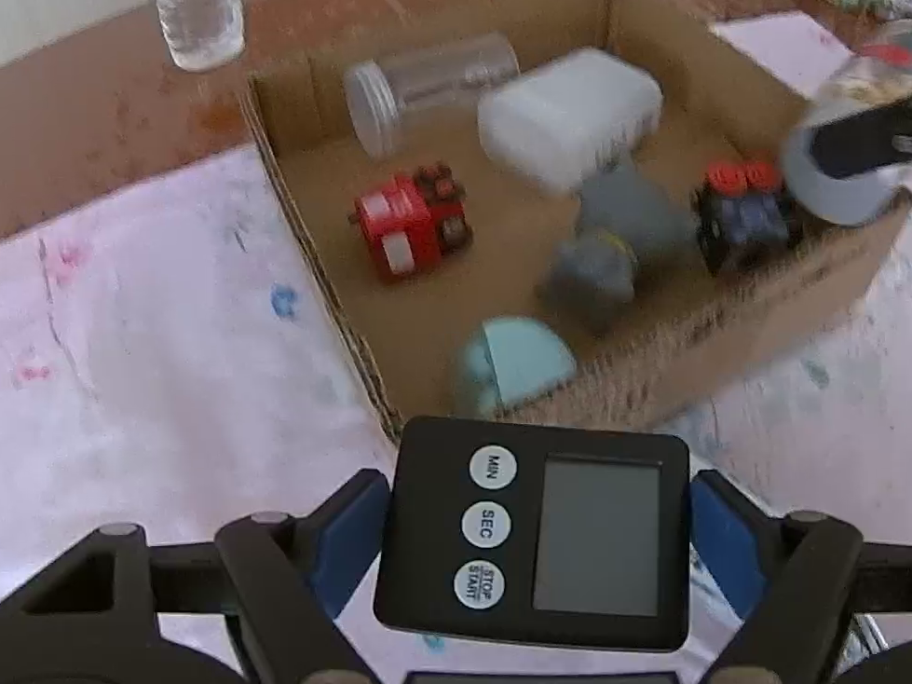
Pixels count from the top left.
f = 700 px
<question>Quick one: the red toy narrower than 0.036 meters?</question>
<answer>Nope.</answer>
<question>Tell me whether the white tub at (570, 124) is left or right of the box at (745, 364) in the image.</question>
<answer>Left.</answer>
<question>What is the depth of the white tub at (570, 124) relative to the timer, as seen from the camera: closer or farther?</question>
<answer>Farther.</answer>
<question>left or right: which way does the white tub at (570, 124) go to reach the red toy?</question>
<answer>Left.</answer>
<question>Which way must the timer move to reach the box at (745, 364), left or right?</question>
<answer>Right.</answer>
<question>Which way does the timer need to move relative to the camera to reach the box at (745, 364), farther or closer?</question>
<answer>Farther.</answer>
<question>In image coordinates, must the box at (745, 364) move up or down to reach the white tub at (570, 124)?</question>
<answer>Up.</answer>
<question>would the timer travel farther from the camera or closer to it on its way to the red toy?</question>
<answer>Farther.</answer>
